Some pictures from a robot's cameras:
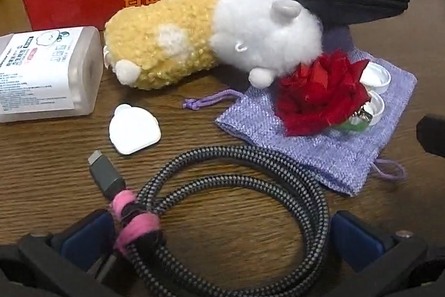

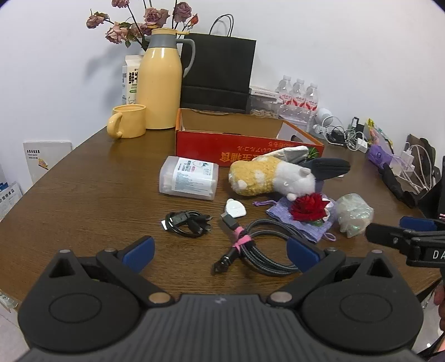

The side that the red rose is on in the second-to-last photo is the right.
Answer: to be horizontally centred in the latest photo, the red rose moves left.
